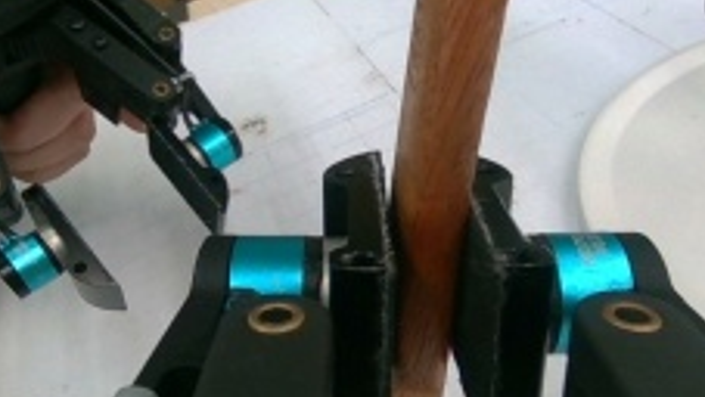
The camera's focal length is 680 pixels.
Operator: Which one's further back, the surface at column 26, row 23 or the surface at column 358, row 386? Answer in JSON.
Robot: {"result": "surface at column 26, row 23"}
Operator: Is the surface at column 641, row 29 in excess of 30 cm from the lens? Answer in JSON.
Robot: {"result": true}
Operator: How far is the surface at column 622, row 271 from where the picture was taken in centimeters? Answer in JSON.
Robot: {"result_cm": 8.3}
